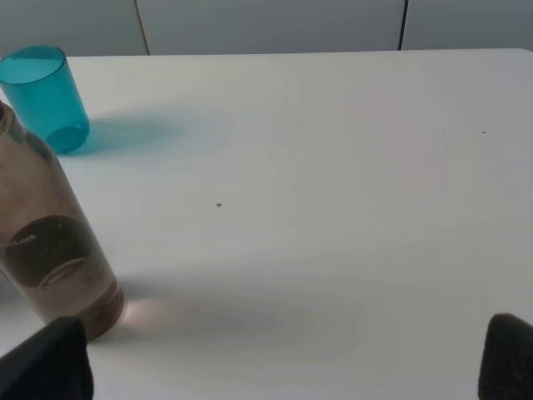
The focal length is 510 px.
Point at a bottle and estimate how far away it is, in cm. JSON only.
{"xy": [49, 241], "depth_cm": 30.3}
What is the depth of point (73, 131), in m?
0.53
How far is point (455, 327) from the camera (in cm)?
39.3
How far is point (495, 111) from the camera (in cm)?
55.8
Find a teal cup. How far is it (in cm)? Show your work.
Position in the image: (42, 95)
Endpoints: (24, 48), (63, 153)
Size in the image = √((63 - 24)² + (153 - 48)²) = 112 px
Physical size ≈ 11.6 cm
Distance from the camera = focal length · physical size / size in the image = 510 · 11.6 / 112 = 52.8 cm
